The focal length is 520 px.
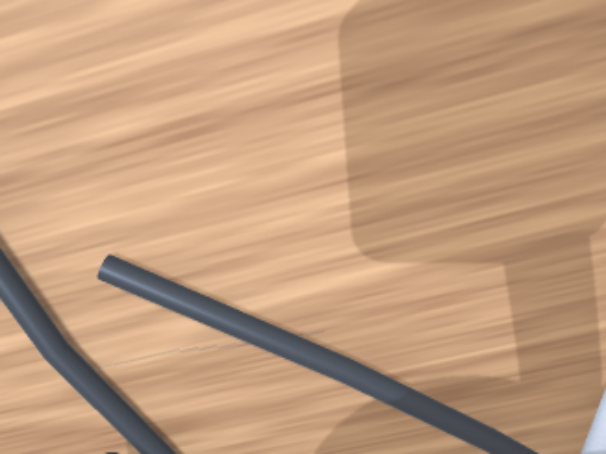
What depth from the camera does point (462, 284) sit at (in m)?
0.101

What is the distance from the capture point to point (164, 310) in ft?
0.341

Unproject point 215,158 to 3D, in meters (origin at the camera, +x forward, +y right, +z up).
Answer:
(0.095, -0.016, 0.012)

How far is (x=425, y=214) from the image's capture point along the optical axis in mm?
97

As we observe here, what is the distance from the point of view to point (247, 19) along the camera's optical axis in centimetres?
8.8

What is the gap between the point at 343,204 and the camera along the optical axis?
0.097 metres

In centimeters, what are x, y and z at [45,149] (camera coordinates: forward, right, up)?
(9.5, -4.7, 1.4)

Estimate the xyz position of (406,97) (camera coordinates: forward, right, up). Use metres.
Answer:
(0.092, 0.018, 0.022)

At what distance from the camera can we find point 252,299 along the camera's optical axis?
103mm

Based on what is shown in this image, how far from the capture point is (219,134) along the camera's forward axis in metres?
0.094

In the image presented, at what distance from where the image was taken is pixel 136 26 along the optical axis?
8.9 centimetres

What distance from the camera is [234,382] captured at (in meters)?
0.109
